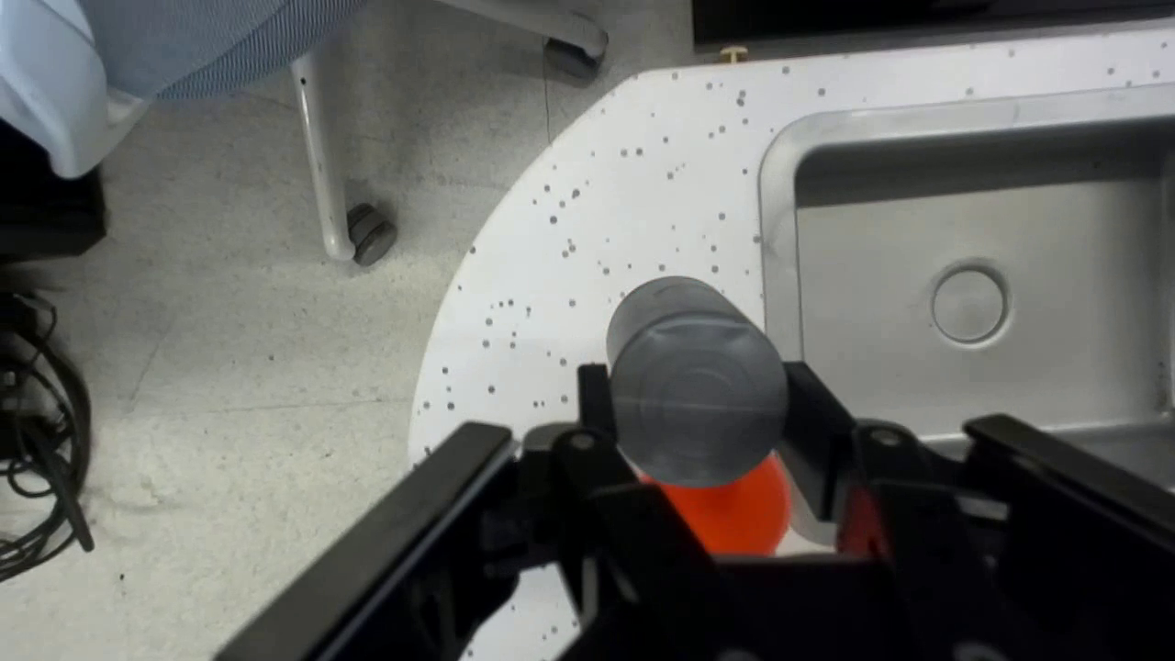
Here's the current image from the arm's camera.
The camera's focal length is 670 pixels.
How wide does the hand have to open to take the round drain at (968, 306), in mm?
38 mm.
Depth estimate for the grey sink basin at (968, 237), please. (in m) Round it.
0.35 m.
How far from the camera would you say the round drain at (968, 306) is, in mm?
350 mm.
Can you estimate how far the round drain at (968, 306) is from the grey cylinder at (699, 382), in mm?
261 mm.
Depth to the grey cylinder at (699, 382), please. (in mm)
155 mm.
